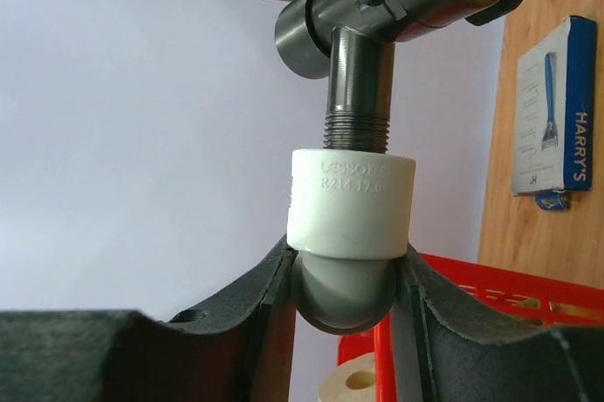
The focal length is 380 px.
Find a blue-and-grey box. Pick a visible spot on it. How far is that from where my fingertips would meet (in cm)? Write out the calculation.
Where the fingertips would meet: pixel (346, 240), depth ≈ 14.9 cm
Blue-and-grey box: pixel (554, 96), depth ≈ 42.6 cm
Ahead = object depth − fingertip depth = 42.6 − 14.9 = 27.7 cm
Right of the fingertips ≈ 23.4 cm
Down from the fingertips ≈ -13.1 cm
Distance = √(ahead² + right² + down²) = √(27.7² + 23.4² + (-13.1)²) = 38.6 cm
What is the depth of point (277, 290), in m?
0.091
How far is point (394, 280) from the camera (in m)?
0.115
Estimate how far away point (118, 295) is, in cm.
70.2
